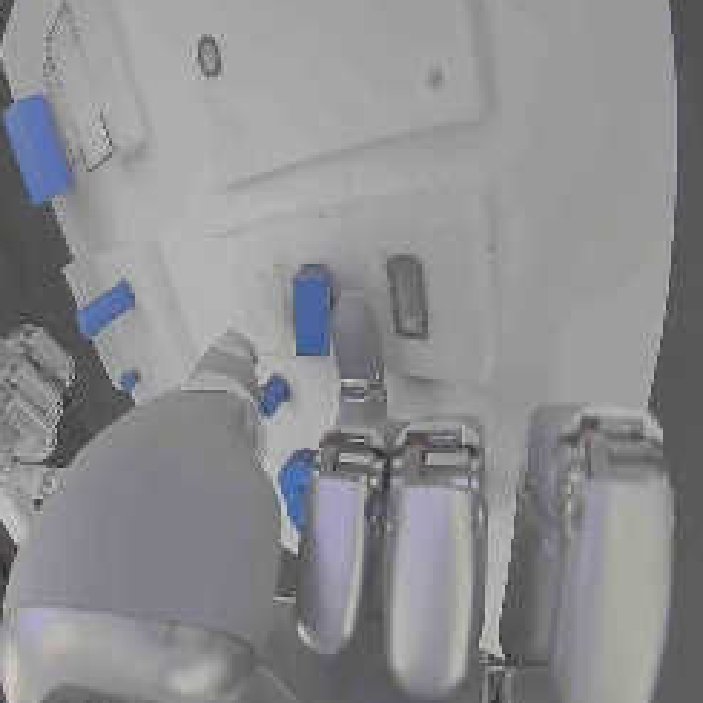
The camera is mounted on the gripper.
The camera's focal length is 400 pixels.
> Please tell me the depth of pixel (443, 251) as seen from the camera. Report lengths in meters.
around 0.12 m
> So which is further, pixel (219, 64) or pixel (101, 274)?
pixel (101, 274)
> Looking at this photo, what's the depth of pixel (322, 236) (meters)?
around 0.14 m
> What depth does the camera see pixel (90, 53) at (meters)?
around 0.14 m
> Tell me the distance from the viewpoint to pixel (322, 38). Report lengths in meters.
around 0.10 m
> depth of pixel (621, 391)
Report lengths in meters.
around 0.11 m
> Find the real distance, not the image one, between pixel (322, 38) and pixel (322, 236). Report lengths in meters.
around 0.05 m
